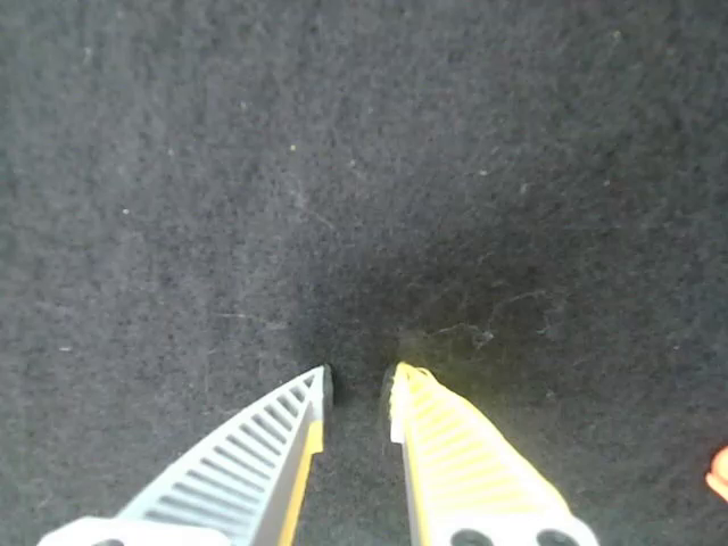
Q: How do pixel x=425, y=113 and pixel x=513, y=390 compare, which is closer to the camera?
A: pixel x=425, y=113
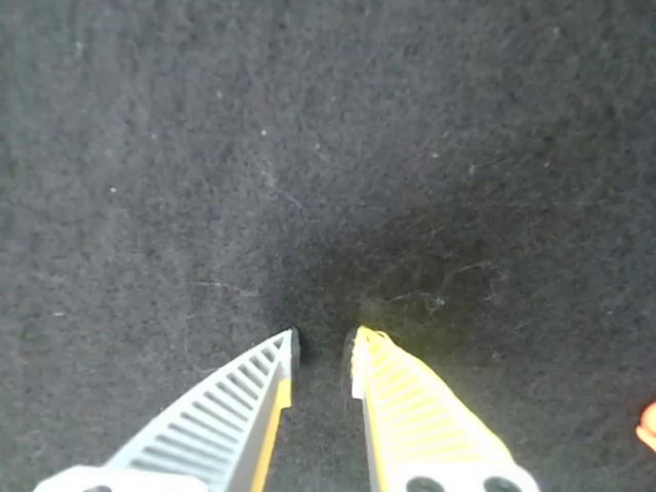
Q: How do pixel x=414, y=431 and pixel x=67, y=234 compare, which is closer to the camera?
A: pixel x=414, y=431
